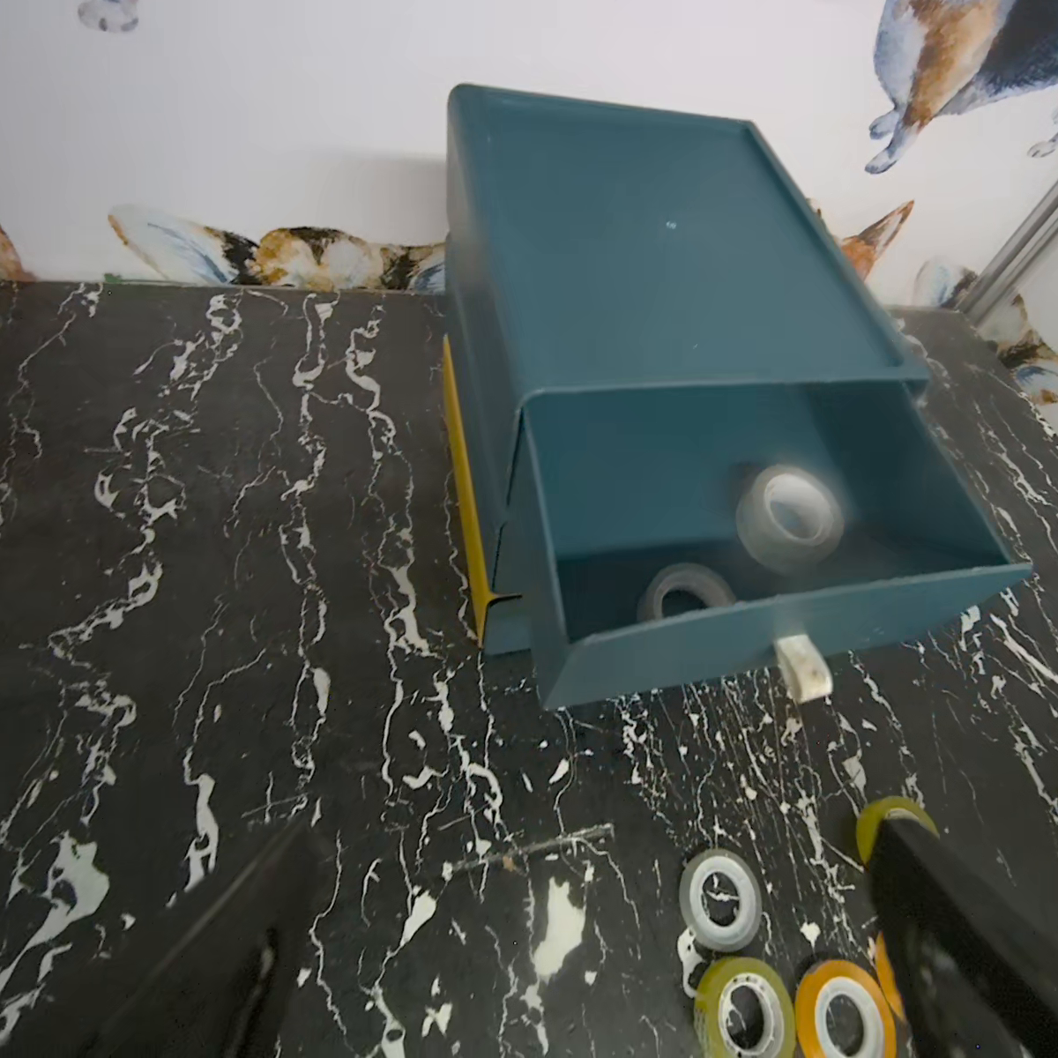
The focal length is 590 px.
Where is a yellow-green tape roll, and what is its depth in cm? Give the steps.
Pixel: (730, 975)
Edges: (695, 1007), (792, 1007)
Span in the image = 792 - 695 = 97 px
True span: about 5.1 cm
Distance = focal length * true span / span in the image = 590 * 5.1 / 97 = 31.0 cm
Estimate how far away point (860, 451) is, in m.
0.298
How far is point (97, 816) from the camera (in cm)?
29.7
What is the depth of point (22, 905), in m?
0.274
